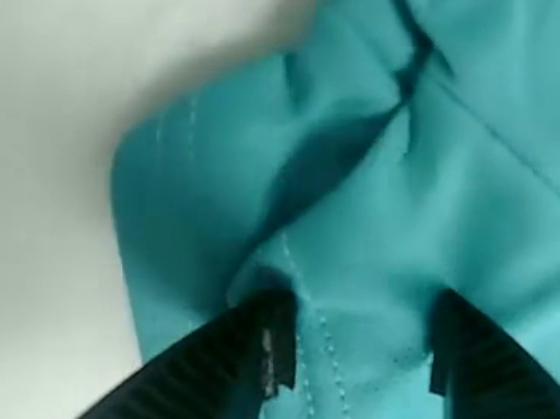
Question: Pixel (44, 26) — depth? No need to be exact.
Answer: 110mm

Question: Pixel (187, 223) and pixel (44, 26): distance? No need to be exact.
Answer: 39mm

Question: Could you tell me how far apart pixel (145, 118) and pixel (206, 184) really are? No need to be exact.
Answer: 15mm

Question: Please tell me the depth of pixel (435, 234) as seen from the camera. No need to be exact.
Answer: 118mm

